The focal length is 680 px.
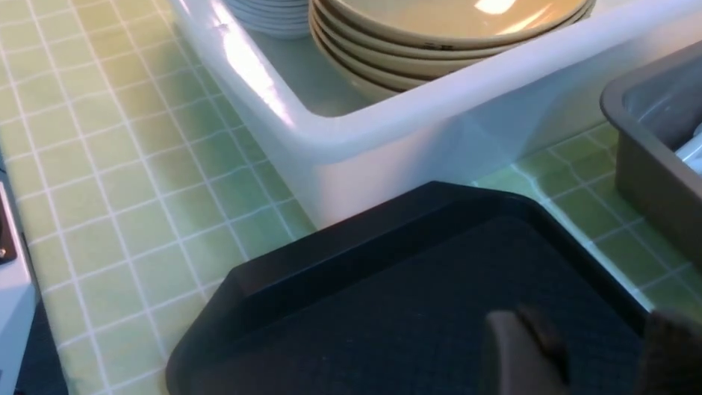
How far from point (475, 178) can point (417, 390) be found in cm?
19.0

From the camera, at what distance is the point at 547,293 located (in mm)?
482

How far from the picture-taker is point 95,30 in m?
0.707

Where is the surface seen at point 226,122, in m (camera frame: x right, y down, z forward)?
(-0.113, -0.068, 0.611)

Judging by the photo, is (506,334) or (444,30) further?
(444,30)

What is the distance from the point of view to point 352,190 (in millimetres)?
468

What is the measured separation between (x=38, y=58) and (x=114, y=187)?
0.693 ft

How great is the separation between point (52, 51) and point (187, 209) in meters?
0.274

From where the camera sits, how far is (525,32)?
468mm

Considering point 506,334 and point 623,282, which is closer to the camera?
point 506,334

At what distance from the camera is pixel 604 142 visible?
0.579 m

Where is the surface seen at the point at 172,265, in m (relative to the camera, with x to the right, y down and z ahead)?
(-0.136, 0.052, 0.512)

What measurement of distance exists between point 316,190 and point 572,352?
20.1 centimetres

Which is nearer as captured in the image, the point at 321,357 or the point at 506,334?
the point at 506,334

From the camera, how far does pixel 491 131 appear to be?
500mm

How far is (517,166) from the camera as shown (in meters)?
0.566

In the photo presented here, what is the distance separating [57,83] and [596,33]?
0.493 metres

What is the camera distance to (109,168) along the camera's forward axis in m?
0.579

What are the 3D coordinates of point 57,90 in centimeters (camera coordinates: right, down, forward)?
(-28.2, -10.3, 64.6)

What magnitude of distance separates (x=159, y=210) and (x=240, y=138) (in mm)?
99

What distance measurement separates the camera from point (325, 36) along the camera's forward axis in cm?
52.0
